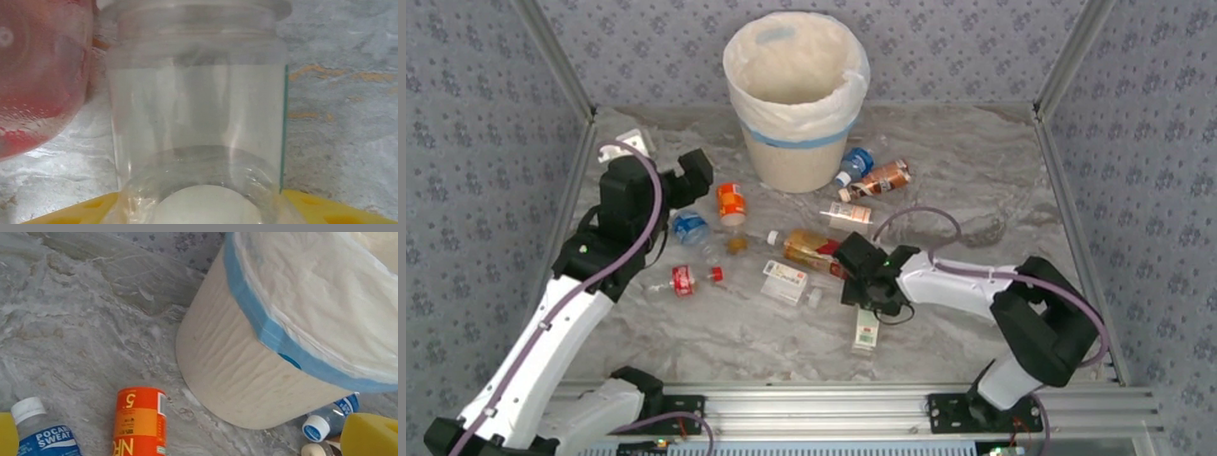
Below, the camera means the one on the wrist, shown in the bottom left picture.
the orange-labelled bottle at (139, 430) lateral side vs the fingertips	left
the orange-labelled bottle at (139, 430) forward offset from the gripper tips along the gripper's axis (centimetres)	18
